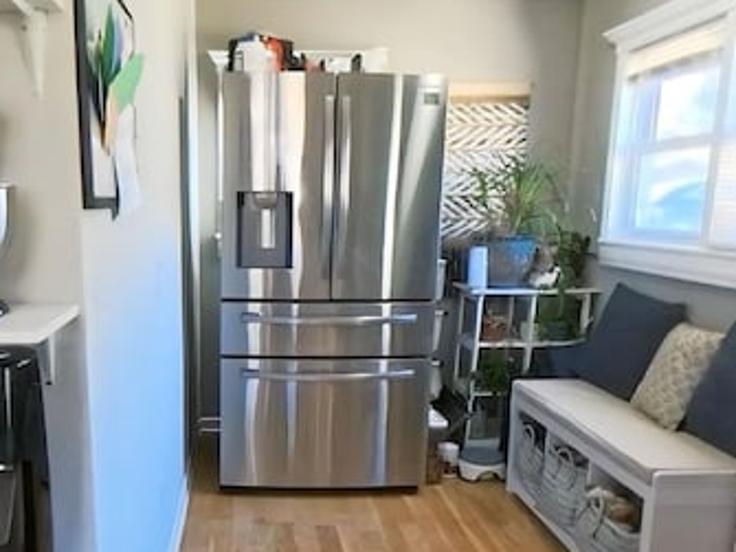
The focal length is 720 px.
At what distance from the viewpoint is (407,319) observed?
129 inches

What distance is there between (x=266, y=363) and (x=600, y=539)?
1474 mm

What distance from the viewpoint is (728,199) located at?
3.00 meters

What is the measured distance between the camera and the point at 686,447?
2.56 m

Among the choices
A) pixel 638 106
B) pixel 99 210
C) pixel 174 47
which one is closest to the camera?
pixel 99 210

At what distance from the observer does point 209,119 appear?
3803 mm

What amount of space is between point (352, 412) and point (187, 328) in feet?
3.03

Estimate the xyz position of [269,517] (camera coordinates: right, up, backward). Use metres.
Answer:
(-0.43, -1.06, -3.02)

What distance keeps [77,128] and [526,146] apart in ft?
10.4

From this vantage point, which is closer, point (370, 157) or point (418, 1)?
point (370, 157)

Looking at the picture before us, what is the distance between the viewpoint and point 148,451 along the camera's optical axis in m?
1.96

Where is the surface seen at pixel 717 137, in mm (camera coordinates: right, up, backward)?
(1296, 508, -3088)

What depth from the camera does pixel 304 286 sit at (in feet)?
10.4

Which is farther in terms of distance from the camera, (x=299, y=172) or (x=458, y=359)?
(x=458, y=359)

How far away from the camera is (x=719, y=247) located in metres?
3.01

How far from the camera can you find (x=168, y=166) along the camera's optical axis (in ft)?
8.52

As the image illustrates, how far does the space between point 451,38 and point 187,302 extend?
191 cm

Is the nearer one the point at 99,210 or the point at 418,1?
the point at 99,210

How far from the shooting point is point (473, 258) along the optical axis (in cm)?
357

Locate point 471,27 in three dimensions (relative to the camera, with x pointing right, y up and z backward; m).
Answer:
(0.49, 1.25, -3.95)

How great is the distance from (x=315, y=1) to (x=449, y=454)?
2392mm

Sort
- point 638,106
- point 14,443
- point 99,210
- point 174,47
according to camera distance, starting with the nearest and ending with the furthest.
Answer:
point 14,443, point 99,210, point 174,47, point 638,106

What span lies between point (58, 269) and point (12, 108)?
27 centimetres
